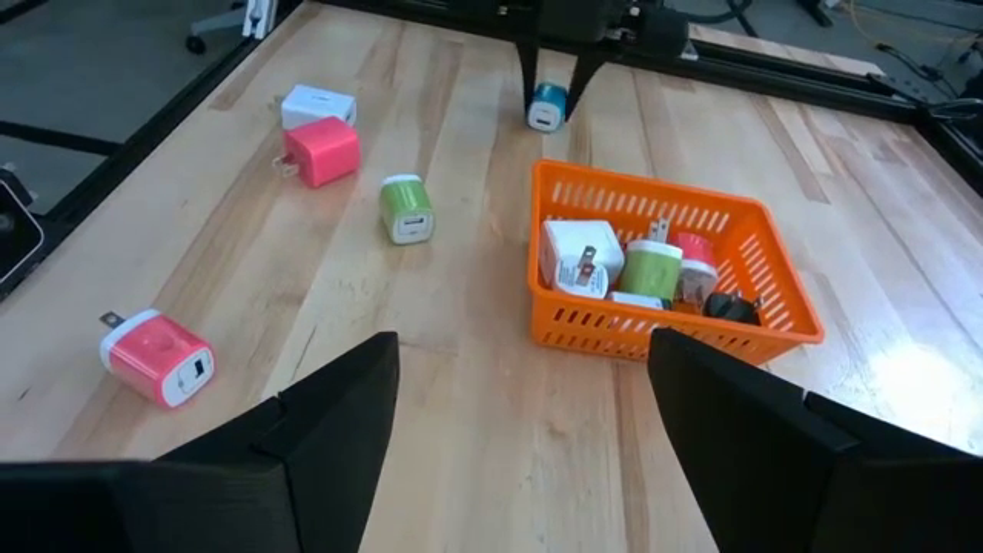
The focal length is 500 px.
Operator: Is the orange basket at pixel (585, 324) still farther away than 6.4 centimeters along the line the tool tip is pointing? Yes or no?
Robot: Yes
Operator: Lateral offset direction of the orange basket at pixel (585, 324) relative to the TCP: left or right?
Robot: Right
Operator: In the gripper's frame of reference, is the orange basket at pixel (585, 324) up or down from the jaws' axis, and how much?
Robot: Down by 6.2 centimeters
